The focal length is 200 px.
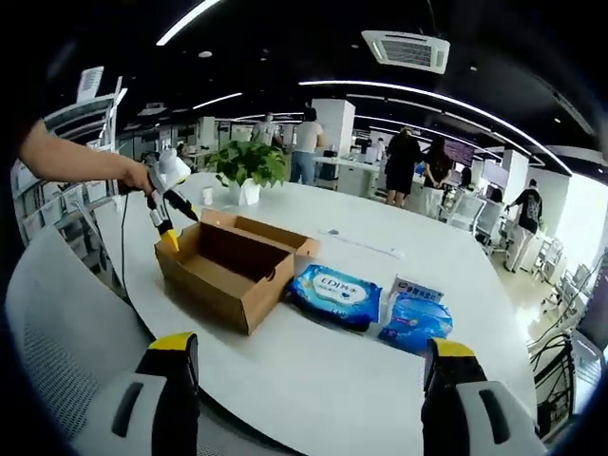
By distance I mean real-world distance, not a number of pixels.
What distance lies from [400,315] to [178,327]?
403mm

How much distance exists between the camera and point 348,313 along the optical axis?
332 mm

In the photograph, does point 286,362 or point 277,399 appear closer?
point 277,399

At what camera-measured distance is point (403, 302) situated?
33.0cm

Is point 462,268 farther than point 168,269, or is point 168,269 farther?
point 462,268

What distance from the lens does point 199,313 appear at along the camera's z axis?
0.329m

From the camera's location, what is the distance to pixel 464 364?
0.061 meters

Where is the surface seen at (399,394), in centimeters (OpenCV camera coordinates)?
(13.5, 22.9, 22.2)

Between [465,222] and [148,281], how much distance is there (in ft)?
9.490

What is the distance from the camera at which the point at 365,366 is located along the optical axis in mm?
274

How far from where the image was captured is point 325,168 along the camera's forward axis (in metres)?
4.477

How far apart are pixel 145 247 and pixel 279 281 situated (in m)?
0.506

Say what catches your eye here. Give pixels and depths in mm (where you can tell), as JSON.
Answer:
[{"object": "smaller blue pack", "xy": [415, 320], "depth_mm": 301}, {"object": "blue wipes pack", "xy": [336, 294], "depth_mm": 370}, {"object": "grey chair", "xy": [57, 324]}, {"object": "potted plant", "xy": [249, 161], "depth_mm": 761}]

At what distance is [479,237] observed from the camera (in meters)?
2.571

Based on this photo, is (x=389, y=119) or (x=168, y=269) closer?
(x=168, y=269)

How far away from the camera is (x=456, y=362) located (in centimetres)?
6.5

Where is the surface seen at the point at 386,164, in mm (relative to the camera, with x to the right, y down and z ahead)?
(1132, -1215, 2722)

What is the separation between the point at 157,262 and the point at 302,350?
45.5 cm
